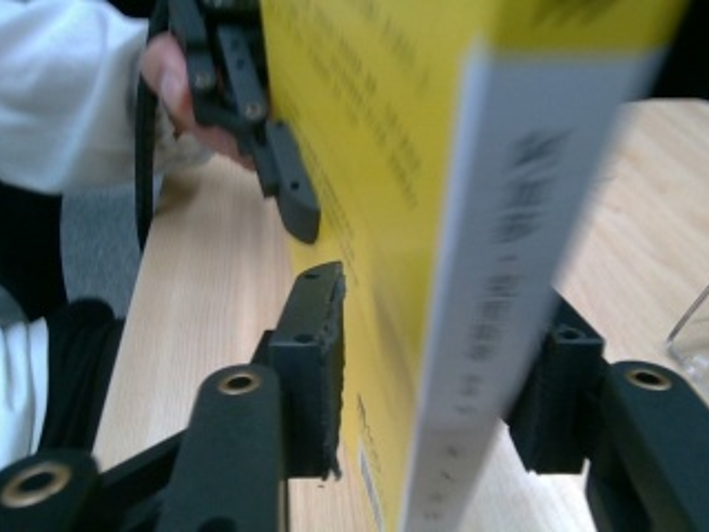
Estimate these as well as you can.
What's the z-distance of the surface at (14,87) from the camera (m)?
0.28 meters

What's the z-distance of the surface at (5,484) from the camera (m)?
0.06 meters

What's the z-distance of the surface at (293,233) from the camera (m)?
0.17 meters

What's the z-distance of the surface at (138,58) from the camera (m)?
0.28 meters

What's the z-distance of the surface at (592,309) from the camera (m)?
0.29 meters

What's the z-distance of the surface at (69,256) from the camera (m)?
1.21 meters

